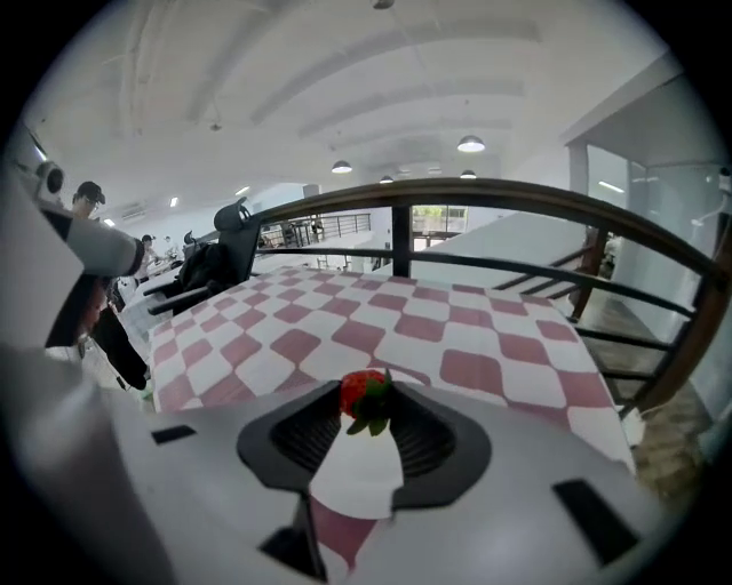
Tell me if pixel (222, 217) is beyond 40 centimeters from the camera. yes
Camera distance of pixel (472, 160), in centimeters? 391.9 centimeters
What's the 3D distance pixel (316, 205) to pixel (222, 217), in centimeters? 63.7 centimeters
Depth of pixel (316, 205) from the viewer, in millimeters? 630 millimeters
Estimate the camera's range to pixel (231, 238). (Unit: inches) 31.8 inches
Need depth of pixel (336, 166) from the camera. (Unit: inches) 141.7 inches
